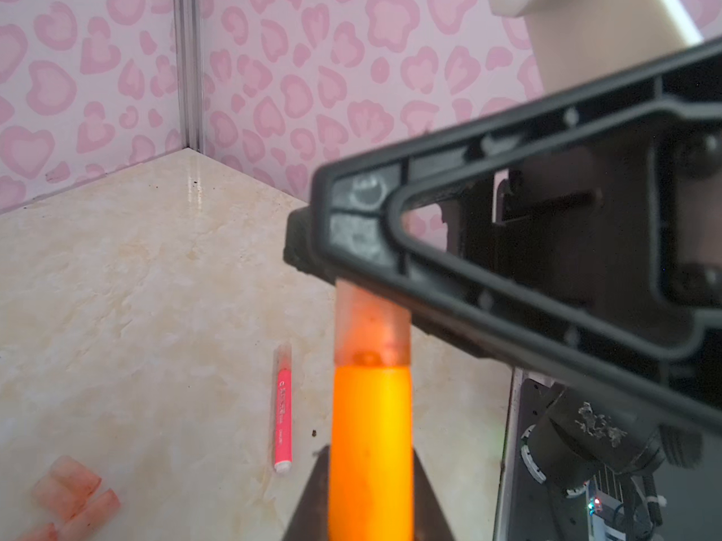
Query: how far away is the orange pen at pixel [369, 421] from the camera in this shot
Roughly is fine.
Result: 7 cm
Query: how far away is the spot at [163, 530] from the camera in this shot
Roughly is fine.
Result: 31 cm
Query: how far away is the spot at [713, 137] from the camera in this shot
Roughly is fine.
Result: 6 cm
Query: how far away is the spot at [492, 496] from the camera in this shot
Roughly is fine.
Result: 39 cm
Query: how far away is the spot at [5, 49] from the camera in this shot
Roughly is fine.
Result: 48 cm
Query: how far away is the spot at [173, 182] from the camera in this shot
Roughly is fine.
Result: 67 cm
